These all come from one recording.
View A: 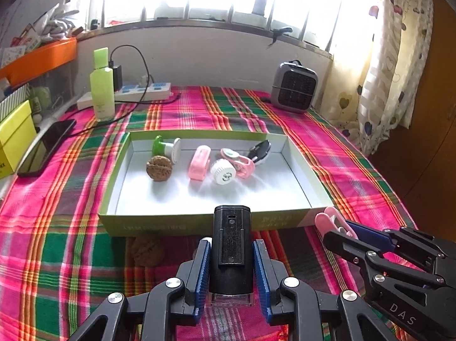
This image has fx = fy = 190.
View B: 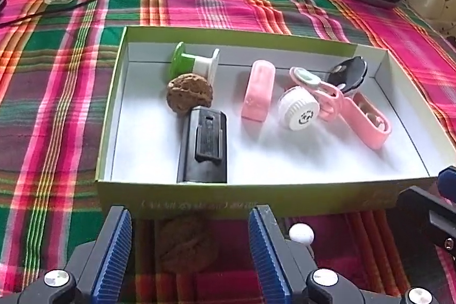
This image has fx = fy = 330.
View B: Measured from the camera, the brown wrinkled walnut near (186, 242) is 147 millimetres away.
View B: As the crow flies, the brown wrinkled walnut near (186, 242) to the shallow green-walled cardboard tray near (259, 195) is 43 millimetres.
